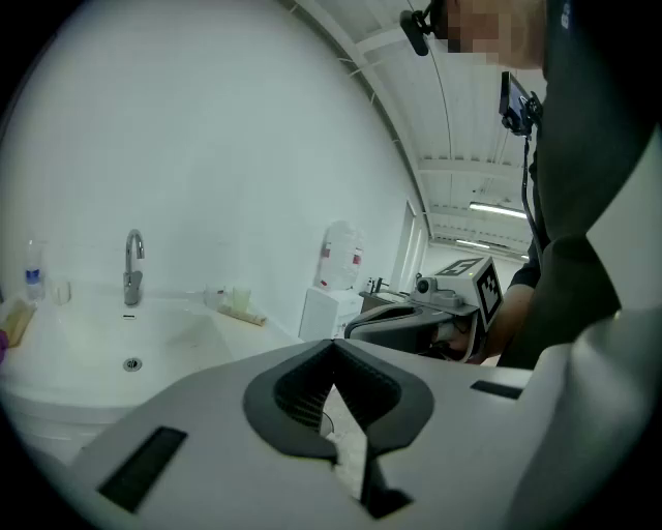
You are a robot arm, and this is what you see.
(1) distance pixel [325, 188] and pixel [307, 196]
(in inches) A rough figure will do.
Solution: 7 in or so.
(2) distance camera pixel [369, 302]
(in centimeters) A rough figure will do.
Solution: 164 cm from the camera.
